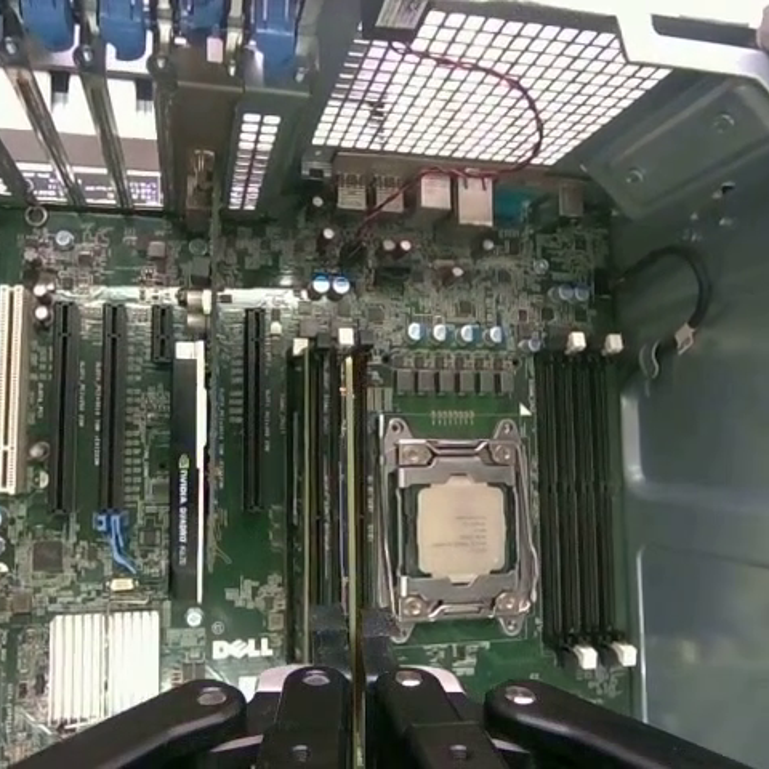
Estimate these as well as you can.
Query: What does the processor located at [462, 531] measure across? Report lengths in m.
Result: 0.04 metres
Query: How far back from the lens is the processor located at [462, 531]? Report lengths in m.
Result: 0.29 metres
